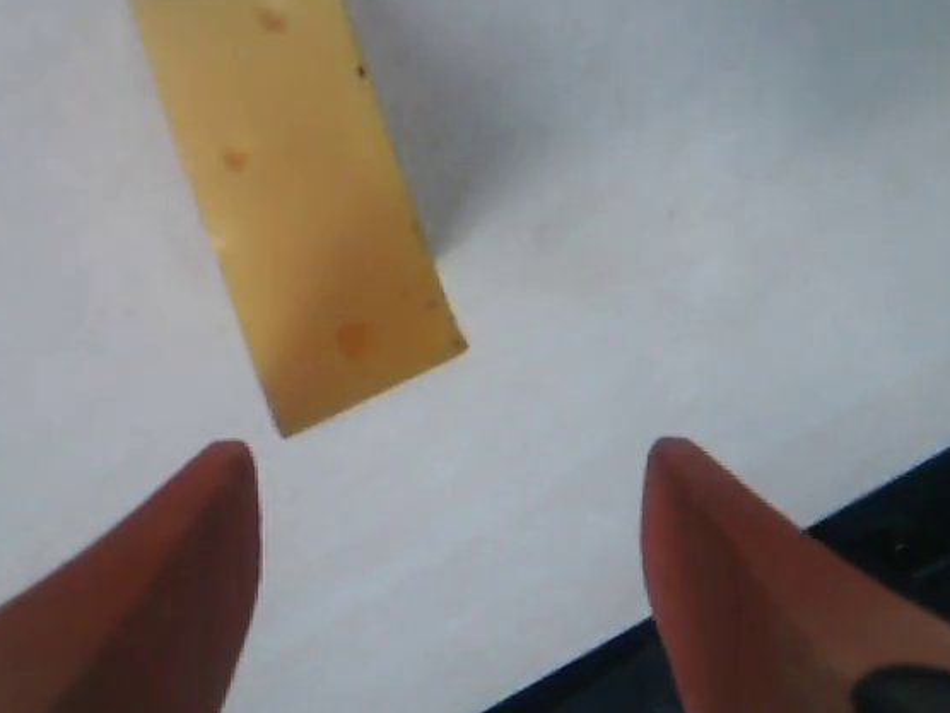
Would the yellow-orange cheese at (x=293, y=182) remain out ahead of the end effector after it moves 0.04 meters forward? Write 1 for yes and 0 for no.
0
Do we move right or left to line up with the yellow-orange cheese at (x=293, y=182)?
left
